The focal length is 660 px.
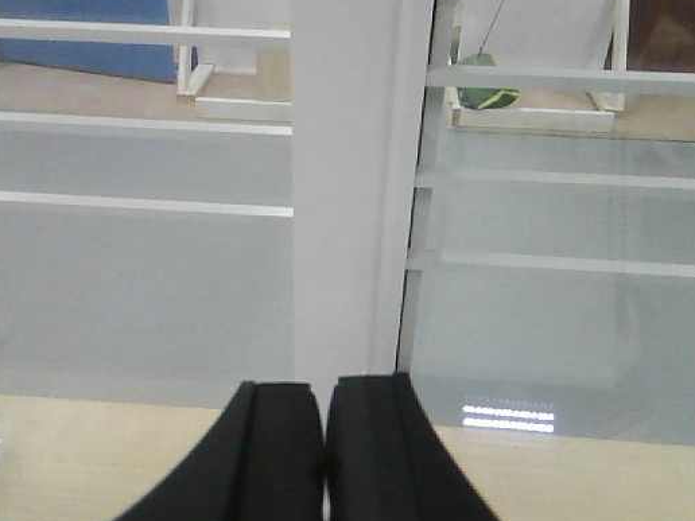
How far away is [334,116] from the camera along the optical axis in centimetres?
38.8

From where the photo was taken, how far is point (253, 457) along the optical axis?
0.095m

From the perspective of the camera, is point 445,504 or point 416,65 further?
point 416,65

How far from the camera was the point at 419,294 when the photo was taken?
473 millimetres

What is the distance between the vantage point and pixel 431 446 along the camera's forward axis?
0.318 feet

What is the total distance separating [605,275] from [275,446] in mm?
417

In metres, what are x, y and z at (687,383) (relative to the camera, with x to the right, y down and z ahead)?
(0.269, 0.097, 0.543)

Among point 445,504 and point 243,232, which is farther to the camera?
point 243,232

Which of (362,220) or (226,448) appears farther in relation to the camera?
(362,220)

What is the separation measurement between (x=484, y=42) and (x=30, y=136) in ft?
1.003

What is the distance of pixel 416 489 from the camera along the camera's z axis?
0.281 feet

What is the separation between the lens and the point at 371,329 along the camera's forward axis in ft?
1.581

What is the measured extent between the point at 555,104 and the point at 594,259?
0.400ft

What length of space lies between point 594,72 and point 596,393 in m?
0.279

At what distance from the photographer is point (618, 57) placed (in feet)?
1.305

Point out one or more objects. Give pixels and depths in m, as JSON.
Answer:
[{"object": "white stile", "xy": [345, 159], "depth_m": 0.404}]

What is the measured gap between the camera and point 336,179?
0.413 meters

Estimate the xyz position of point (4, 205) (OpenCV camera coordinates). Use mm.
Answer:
(-250, -40, 478)
